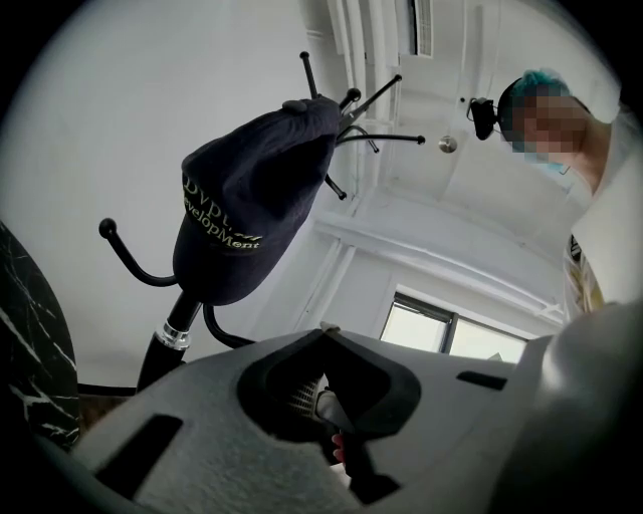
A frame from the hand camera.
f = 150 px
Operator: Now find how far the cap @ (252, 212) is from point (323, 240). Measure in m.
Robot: 1.70m
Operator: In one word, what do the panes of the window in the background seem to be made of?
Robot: Glass
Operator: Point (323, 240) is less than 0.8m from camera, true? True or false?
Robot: false
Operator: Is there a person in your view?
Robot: Yes, a person is partly visible at the right side of the view.
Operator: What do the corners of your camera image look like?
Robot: Dark and heavily vignetted
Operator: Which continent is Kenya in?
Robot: Kenya is in Africa.
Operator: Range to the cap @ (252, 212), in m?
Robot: 0.09m
